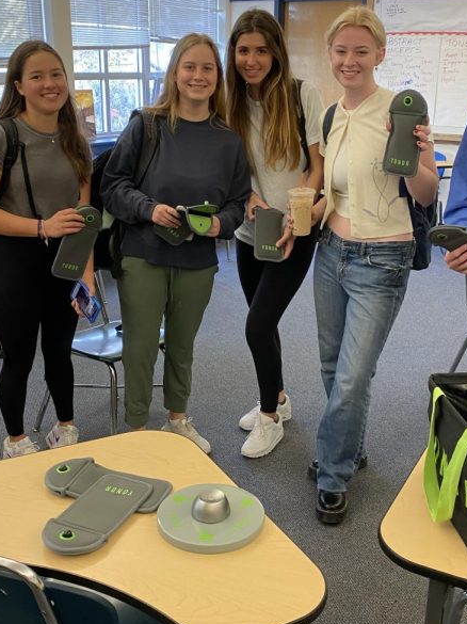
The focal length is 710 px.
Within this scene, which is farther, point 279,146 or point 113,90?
point 113,90

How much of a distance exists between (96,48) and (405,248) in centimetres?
489

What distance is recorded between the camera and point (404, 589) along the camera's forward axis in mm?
2078

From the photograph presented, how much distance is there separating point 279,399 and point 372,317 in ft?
3.22

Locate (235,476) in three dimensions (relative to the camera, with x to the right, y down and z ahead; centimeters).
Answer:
(1, 61, 264)

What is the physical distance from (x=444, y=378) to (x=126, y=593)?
0.70 meters

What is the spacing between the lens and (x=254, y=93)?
2415 millimetres

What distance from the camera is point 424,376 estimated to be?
3.59 m

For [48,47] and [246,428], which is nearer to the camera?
[48,47]

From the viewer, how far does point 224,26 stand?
25.0 ft

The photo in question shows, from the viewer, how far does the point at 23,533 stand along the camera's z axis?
1.24 meters

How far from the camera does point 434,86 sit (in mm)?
6518

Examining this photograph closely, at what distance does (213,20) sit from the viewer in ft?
24.7

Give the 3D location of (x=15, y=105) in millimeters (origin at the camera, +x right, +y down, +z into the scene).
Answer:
(-692, -656, 2293)

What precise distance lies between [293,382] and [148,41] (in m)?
4.51

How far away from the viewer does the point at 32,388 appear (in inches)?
134

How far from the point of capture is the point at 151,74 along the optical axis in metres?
6.91

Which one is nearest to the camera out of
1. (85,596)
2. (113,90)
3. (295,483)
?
(85,596)

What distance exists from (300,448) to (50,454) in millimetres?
1525

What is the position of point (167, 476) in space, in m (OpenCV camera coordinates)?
(-0.13, 0.33, 1.42)

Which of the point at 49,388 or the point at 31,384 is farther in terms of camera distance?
the point at 31,384

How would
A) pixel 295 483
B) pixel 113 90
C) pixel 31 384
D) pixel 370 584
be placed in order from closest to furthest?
pixel 370 584 < pixel 295 483 < pixel 31 384 < pixel 113 90

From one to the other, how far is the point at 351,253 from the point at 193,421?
1.24 m
